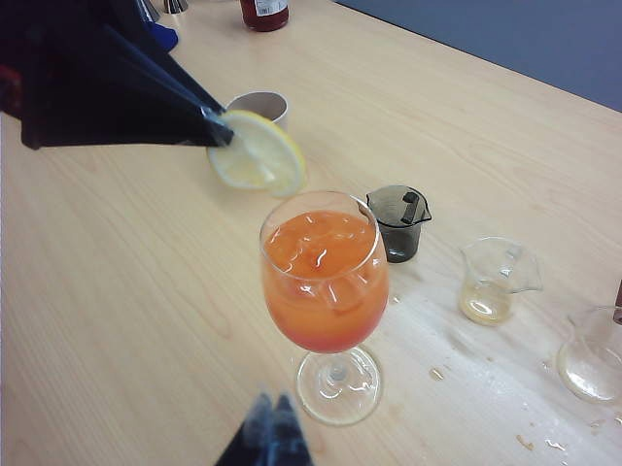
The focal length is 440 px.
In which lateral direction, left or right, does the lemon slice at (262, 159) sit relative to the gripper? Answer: Left for the lemon slice at (262, 159).
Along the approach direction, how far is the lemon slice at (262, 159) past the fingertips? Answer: 138 millimeters from the fingertips.
